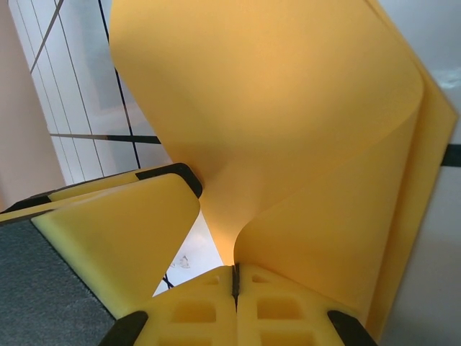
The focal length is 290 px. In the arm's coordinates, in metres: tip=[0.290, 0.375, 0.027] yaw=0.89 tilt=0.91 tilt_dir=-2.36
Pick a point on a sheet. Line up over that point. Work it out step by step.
Sheet: at (289, 122)
Where the gripper would land: (265, 264)
Offset right in the picture ≈ 0.008 m
Offset up in the picture ≈ 0.052 m
Picture right, in the arm's axes = (cos(yaw), sin(yaw)) = (cos(0.89), sin(0.89)) = (0.629, 0.777)
Picture up, in the arm's axes = (-sin(yaw), cos(yaw)) = (-0.777, 0.629)
Move = offset right × picture right + offset up × picture up = 0.008 × (0.629, 0.777) + 0.052 × (-0.777, 0.629) = (-0.035, 0.039) m
Target = tip + move = (0.290, 0.375) + (-0.035, 0.039) = (0.255, 0.414) m
Distance to move = √((-0.035)² + 0.039²) = 0.052 m
Already lined up (within 0.02 m)? 0.052 ≥ 0.02, so no
